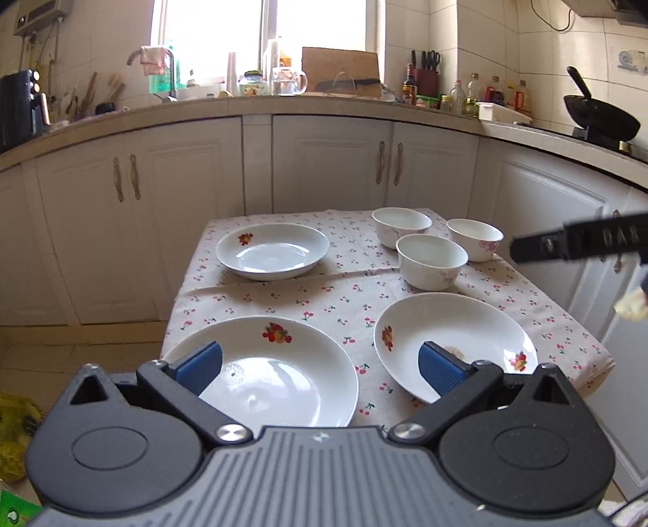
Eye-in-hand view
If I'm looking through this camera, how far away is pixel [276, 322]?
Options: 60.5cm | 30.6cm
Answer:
30.6cm
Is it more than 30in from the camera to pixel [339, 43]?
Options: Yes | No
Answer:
Yes
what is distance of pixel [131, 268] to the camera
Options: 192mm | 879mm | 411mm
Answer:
879mm
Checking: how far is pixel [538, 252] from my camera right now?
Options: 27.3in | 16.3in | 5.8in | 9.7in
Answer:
5.8in
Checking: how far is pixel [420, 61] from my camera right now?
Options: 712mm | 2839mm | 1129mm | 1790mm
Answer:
1129mm
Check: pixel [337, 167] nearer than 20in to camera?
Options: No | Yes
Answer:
No
